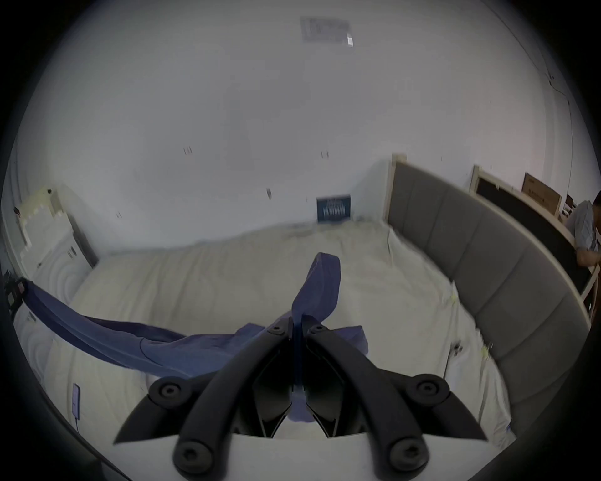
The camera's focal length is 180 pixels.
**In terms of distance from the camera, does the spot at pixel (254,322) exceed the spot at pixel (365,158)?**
no

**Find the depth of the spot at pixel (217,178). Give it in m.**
The depth is 0.705 metres.

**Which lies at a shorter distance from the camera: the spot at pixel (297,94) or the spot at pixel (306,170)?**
The nearer one is the spot at pixel (297,94).

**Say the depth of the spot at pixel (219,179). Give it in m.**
Looks like 0.710 metres.

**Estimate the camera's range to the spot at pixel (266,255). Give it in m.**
Depth: 0.625 metres.

